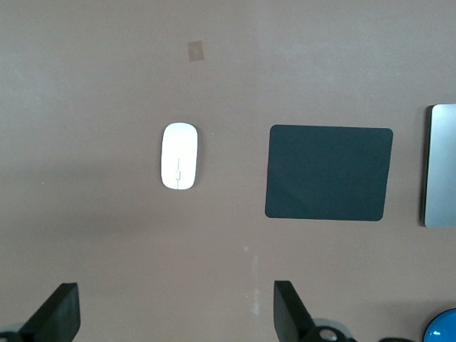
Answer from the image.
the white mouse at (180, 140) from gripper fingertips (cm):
39.1
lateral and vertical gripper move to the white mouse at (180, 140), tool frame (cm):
left by 2.1, up by 6.6
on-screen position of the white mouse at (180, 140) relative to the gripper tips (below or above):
above
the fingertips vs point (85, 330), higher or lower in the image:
higher
